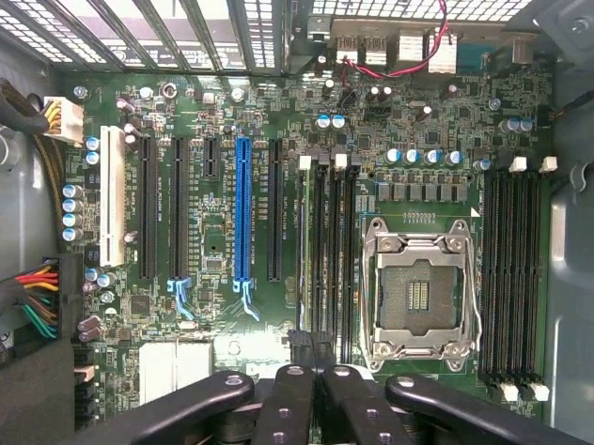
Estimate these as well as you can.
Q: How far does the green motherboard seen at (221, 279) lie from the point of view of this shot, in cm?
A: 24.1 cm
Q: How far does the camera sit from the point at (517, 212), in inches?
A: 9.6 in
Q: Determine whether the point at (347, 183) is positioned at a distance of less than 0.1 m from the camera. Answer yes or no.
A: no
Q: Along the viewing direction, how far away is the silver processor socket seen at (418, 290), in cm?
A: 24.4 cm
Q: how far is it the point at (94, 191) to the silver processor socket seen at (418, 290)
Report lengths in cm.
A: 22.0 cm
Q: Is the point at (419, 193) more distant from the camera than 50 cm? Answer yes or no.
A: no
